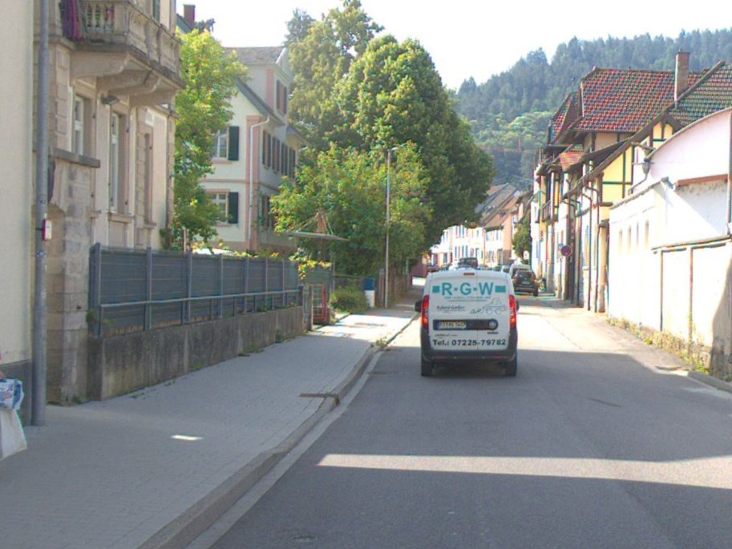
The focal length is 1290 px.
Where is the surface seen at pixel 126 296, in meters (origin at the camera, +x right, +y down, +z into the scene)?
(-3.21, 0.29, 17.98)

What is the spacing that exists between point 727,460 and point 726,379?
10.0m

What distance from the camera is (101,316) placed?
54.4 ft

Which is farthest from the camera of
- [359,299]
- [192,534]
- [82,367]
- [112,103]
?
[359,299]

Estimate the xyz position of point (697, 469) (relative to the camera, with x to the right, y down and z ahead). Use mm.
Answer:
(3169, 1782, 12128)

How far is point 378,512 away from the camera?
987cm

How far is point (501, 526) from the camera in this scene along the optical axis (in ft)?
29.7

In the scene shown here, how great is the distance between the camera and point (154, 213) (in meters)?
32.7

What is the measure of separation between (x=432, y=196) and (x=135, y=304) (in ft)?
166

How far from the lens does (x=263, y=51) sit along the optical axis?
7553 centimetres

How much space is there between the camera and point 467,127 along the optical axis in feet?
240

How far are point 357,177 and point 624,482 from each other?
151 feet

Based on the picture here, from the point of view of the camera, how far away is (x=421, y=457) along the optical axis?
13.0 metres

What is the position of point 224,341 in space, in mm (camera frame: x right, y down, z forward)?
(-2518, 1152, 23622)

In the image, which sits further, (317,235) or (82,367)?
(317,235)

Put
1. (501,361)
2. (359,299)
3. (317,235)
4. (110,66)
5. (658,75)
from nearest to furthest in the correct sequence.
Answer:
(501,361) < (110,66) < (359,299) < (317,235) < (658,75)

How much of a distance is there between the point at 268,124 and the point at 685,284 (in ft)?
139

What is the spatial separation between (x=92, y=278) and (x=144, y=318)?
2550 mm

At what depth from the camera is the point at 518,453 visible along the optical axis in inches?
522

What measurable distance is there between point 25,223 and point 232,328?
1092cm

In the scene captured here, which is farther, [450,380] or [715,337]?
[715,337]

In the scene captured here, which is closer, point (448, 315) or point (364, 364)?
point (448, 315)

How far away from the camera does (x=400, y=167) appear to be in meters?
65.7
